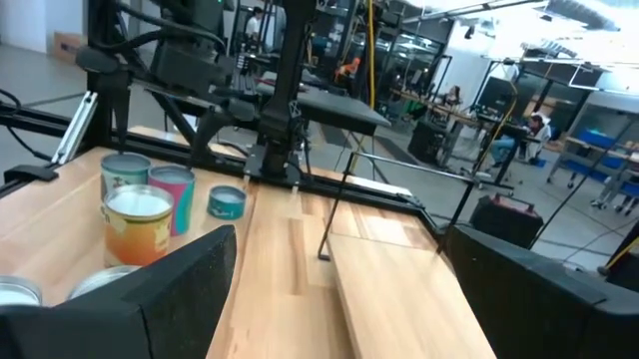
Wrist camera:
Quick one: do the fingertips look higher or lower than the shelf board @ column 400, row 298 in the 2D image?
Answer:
higher
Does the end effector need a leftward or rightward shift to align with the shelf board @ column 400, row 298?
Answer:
right
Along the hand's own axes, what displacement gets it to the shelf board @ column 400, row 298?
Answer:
right by 9.4 cm, then down by 22.4 cm, then forward by 23.2 cm
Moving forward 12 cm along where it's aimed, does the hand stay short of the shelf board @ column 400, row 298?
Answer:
yes
